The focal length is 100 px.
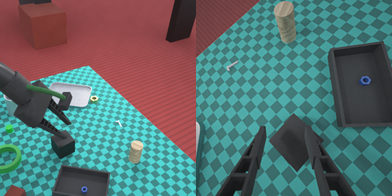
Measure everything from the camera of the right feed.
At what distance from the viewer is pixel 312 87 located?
23.6cm

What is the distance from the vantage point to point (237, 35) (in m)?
0.295

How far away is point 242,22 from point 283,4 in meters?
0.173

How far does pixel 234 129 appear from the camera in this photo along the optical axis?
23.0 cm

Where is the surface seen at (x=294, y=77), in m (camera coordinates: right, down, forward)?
(0.001, -0.048, 0.246)

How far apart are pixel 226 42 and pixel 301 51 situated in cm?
22.8

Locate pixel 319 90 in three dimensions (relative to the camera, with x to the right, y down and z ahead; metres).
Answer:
(0.056, -0.018, 0.233)

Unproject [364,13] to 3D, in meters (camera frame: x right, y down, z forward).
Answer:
(0.169, -0.206, 0.268)

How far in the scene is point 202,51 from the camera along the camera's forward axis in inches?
42.67

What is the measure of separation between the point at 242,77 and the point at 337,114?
240mm

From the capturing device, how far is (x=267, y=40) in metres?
0.279

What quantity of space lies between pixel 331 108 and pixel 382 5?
0.281 m

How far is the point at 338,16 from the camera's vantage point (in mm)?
273

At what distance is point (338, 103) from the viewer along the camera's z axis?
0.656ft

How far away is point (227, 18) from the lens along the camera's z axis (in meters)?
1.161

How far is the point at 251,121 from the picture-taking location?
0.231m
